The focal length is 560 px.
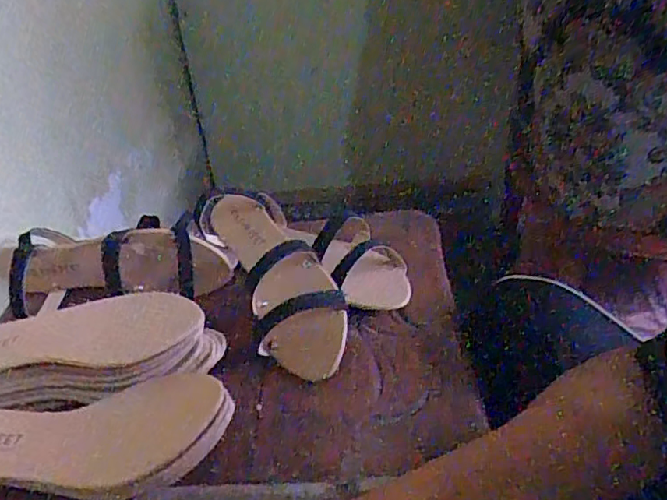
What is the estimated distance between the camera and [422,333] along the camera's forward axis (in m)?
0.495

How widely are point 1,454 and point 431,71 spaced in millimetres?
402

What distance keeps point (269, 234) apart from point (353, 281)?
0.320 feet

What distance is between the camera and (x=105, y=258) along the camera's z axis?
20.42 inches

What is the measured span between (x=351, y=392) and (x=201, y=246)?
195 millimetres

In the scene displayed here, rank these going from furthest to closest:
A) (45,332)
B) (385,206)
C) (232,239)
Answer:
(385,206) → (232,239) → (45,332)

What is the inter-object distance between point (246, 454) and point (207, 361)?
0.258 ft

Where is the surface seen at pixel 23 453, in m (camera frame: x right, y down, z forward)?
(-0.209, 0.138, 0.381)

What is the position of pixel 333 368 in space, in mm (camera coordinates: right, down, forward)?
(0, 98, 464)

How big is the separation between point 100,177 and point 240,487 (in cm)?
60.4

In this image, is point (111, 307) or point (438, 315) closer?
point (111, 307)

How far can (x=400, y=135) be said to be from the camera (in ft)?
1.836

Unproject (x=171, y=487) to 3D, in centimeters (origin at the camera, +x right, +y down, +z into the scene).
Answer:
(-10.6, 15.7, 37.1)

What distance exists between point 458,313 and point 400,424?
119mm

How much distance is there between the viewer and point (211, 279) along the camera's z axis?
0.538 m

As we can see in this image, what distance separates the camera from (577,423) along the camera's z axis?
389 millimetres

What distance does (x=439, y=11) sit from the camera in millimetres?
338

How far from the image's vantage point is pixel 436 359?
47.3 cm

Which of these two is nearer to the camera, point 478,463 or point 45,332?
point 478,463

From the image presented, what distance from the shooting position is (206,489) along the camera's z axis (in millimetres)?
373

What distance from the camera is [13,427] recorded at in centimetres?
40.2

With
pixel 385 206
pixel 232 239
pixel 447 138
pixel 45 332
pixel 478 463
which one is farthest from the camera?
pixel 385 206

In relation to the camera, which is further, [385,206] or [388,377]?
[385,206]
